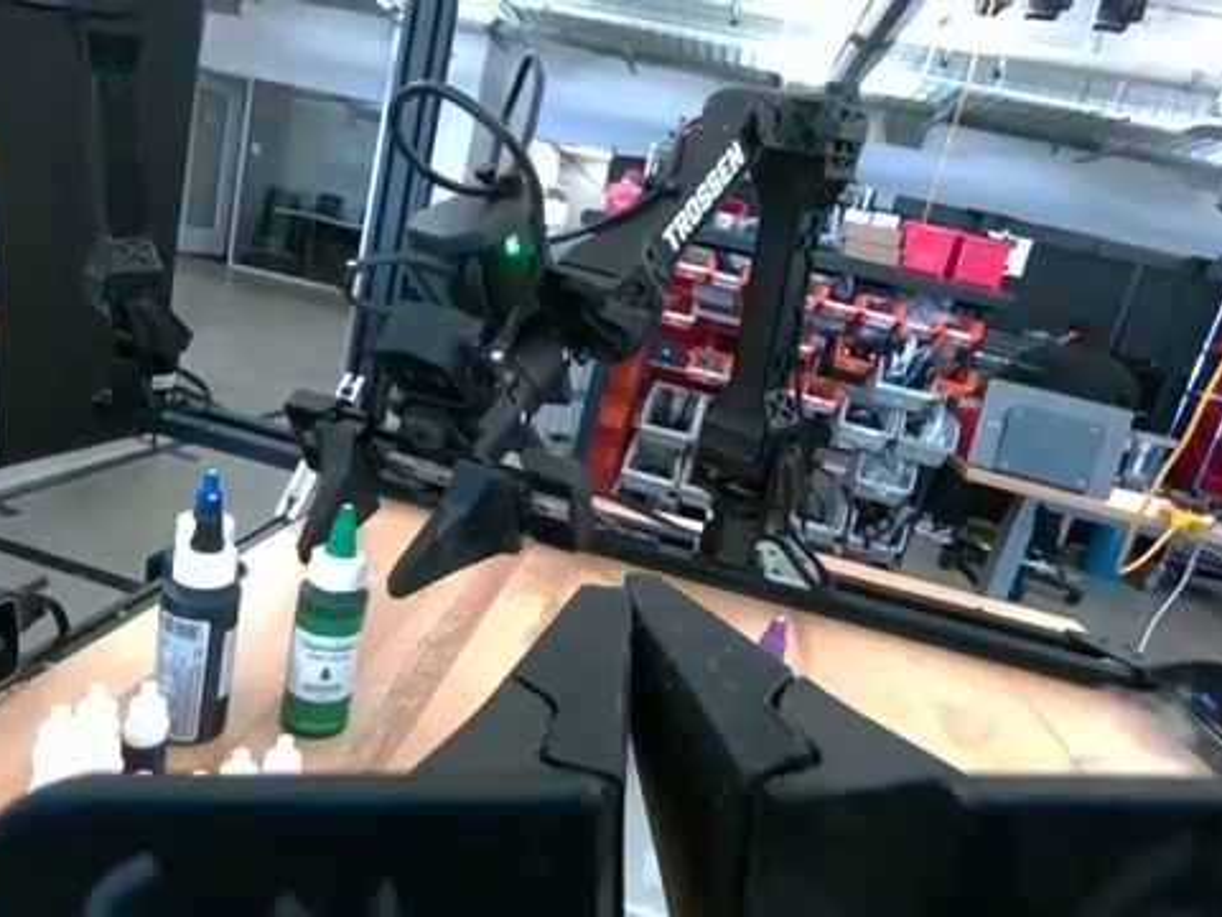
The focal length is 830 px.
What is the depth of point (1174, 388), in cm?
359.7
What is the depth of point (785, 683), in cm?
7.3
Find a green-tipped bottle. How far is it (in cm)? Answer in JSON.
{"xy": [322, 666], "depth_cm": 40.9}
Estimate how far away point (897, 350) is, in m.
2.152
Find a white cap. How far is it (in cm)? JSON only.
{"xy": [281, 750], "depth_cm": 33.9}
